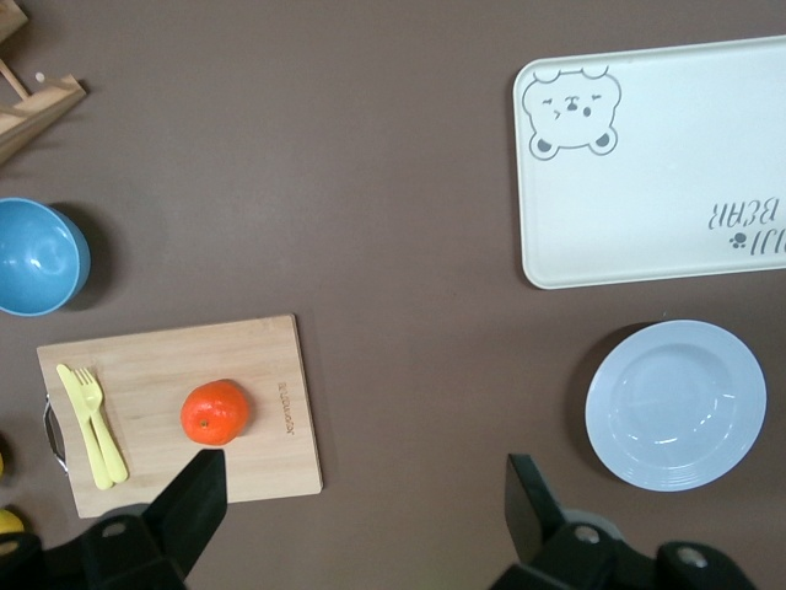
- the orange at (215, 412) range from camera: 549 mm
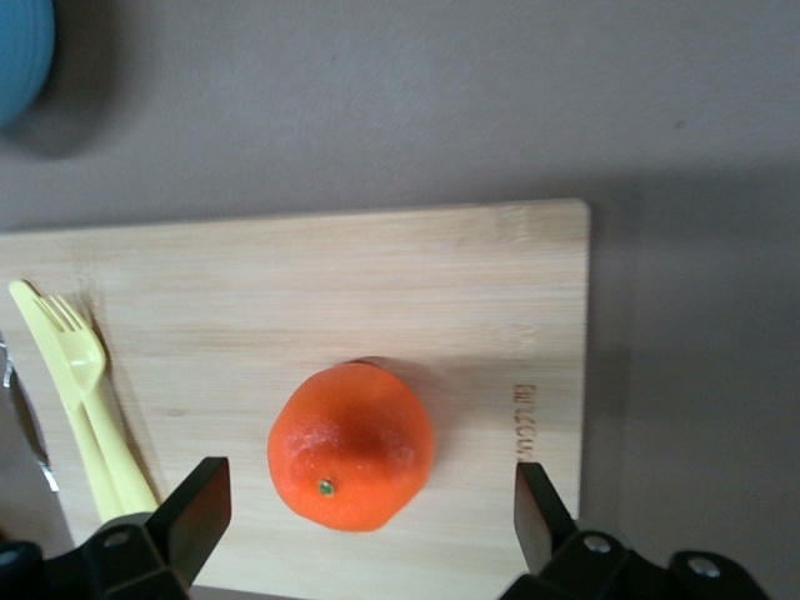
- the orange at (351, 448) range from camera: 197 mm
